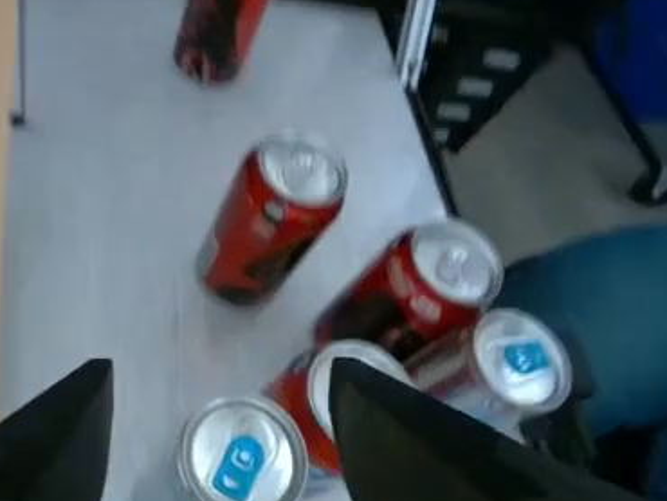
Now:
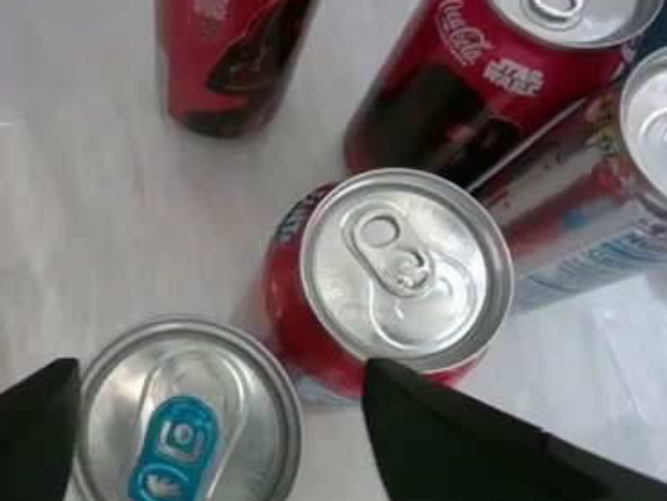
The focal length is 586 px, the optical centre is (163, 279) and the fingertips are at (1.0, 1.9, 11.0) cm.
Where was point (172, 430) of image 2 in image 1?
[239, 453]
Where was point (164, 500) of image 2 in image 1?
[230, 489]
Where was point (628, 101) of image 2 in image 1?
[479, 333]
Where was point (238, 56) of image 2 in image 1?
[268, 261]
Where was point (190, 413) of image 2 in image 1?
[249, 446]
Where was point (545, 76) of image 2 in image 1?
[441, 312]
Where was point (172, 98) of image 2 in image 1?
[212, 273]
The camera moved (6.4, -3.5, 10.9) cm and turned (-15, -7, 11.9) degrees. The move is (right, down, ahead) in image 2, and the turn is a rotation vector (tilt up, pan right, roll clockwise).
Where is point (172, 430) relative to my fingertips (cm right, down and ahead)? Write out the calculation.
Match in image 1: (239, 453)
Lens distortion: small
Without the rotation = (239, 453) rotated by (15, 7, -11.9) degrees = (327, 272)
Shift in y = 272 - 430 = -158 px
Pixels from centre = 272 - 279 = -7 px
Depth = (focal length * move down - pixels from centre * move ahead) / shift = (586 * (-3.5) - (-7) * 10.9) / (-158) = (-2051 - (-76.3)) / (-158) = -1974.7 / (-158) = 12.5 cm
Right of the camera = (x - centre x) * depth / focal length = (172 - 163) * 12.5 / 586 = 0.2 cm
Down from the camera = (y - centre y) * depth / focal length = (430 - 279) * 12.5 / 586 = 3.2 cm
From the fingertips = (right, down, depth) - fingertips = (0.2, 3.2, 12.5) - (1.0, 1.9, 11.0) = (-0.8, 1.3, 1.5) cm
Between the fingers? maybe
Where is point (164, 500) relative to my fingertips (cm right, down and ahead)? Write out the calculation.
Match in image 1: (230, 489)
Lens distortion: small
Without the rotation = (230, 489) rotated by (15, 7, -11.9) degrees = (324, 306)
Shift in y = 306 - 500 = -194 px
Pixels from centre = 306 - 279 = 27 px
Depth = (focal length * move down - pixels from centre * move ahead) / shift = (586 * (-3.5) - 27 * 10.9) / (-194) = (-2051 - 294.3) / (-194) = -2345.3 / (-194) = 12.1 cm
Right of the camera = (x - centre x) * depth / focal length = (164 - 163) * 12.1 / 586 = 0.0 cm
Down from the camera = (y - centre y) * depth / focal length = (500 - 279) * 12.1 / 586 = 4.6 cm
From the fingertips = (right, down, depth) - fingertips = (0.0, 4.6, 12.1) - (1.0, 1.9, 11.0) = (-1.0, 2.7, 1.1) cm
Between the fingers? no
